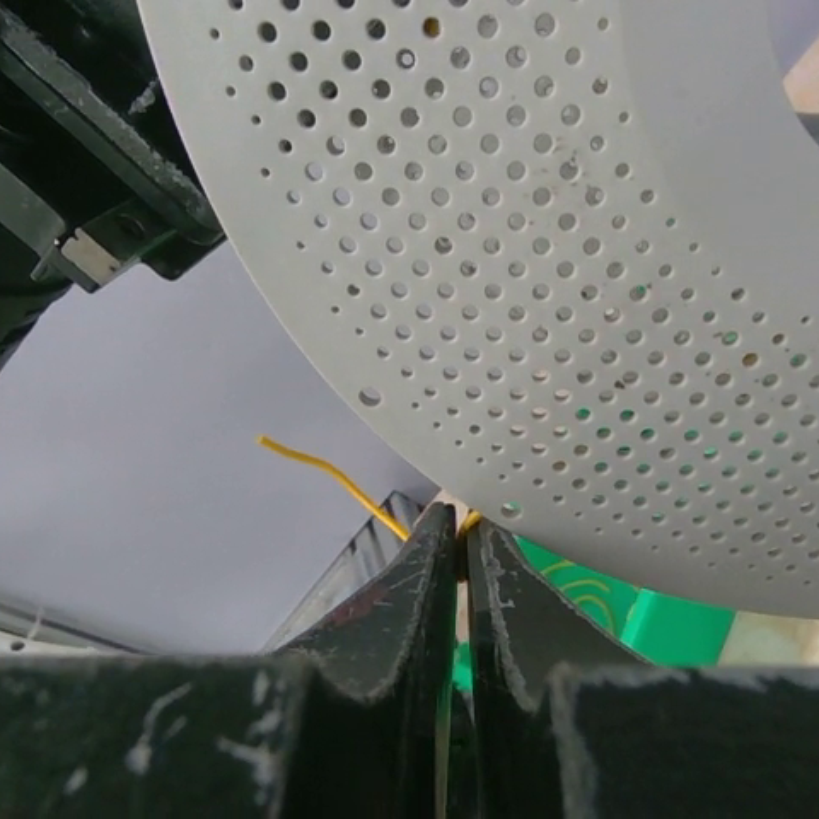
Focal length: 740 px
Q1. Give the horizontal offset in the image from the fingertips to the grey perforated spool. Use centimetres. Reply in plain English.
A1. I'd say 4.7cm to the right.

